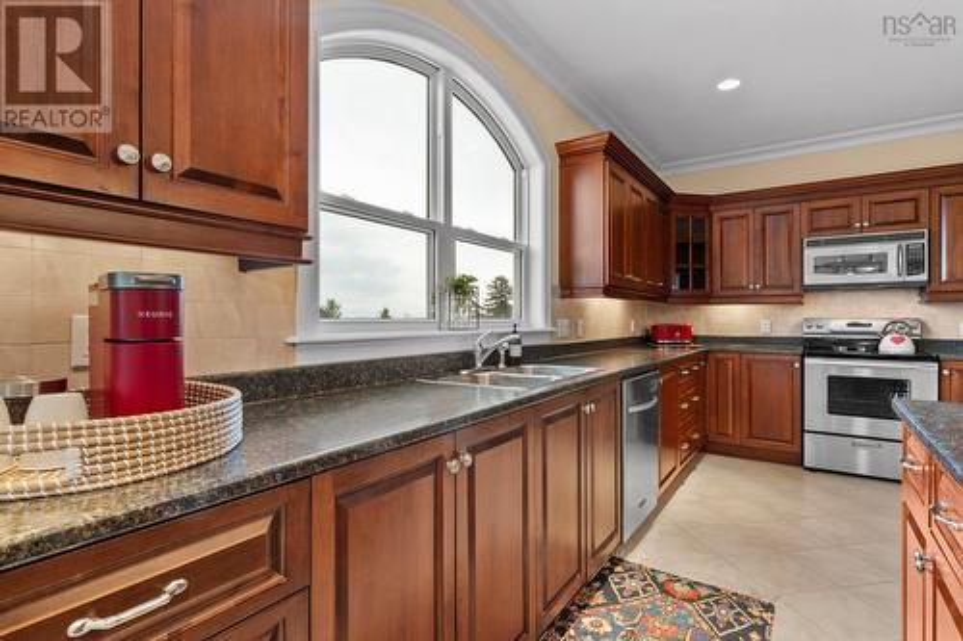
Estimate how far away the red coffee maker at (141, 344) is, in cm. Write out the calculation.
Edge pixels: (136, 271), (136, 414)
Real size ~ 25.9 cm
Size in the image = 414 - 271 = 143 px
Focal length ~ 490 px
Depth = focal length * real size / size in the image = 490 * 25.9 / 143 = 88.7 cm
